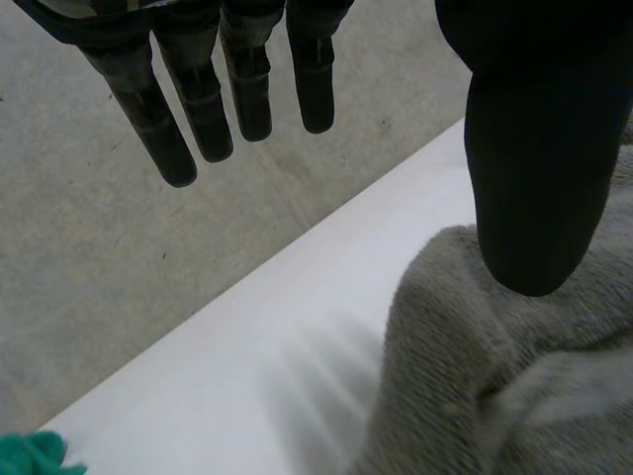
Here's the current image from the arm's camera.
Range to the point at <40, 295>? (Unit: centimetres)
52.4

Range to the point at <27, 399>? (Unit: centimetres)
53.5

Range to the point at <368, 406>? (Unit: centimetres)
24.3

